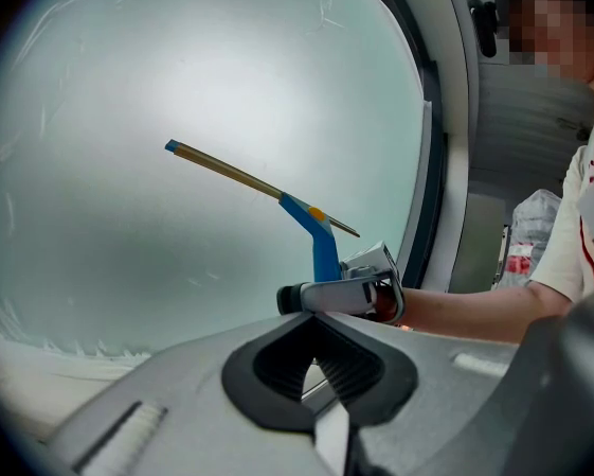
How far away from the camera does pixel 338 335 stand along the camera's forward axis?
0.251 ft

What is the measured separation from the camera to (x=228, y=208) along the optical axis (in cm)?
34.8

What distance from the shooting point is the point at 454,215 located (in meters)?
1.101

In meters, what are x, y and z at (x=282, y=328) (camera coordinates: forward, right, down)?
(0.083, -0.009, 0.050)

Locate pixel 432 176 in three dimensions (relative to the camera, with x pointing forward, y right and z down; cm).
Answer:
(63.7, 70.8, -32.2)

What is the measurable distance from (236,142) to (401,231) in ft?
2.579

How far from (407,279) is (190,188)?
91.6cm

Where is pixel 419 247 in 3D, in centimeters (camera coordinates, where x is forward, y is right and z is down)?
(66.0, 60.4, 5.2)

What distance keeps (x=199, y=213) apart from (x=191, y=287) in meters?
0.175

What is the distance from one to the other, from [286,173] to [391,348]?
1.306 feet

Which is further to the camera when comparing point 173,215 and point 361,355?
point 173,215

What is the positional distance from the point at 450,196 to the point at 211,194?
1900 millimetres

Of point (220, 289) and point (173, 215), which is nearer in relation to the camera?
point (173, 215)

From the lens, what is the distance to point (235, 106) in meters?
0.294

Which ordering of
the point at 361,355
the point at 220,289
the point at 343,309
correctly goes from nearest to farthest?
the point at 361,355, the point at 343,309, the point at 220,289

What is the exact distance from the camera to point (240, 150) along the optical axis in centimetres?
32.7

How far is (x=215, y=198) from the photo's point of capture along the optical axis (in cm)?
33.1

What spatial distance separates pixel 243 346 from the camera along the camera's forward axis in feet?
0.211

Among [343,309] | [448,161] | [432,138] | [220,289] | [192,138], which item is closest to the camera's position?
[343,309]

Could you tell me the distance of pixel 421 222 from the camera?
65.9cm

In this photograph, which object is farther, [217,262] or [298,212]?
[217,262]

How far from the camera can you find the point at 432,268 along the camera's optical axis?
1200 millimetres

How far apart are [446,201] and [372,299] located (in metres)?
1.779
